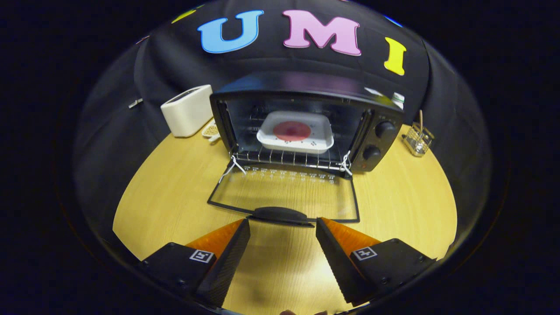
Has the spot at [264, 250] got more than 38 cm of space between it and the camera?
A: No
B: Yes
A

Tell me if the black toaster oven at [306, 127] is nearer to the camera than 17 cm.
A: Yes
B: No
B

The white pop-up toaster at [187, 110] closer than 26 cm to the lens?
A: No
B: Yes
A

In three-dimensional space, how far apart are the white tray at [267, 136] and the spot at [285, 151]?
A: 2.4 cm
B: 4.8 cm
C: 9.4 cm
B

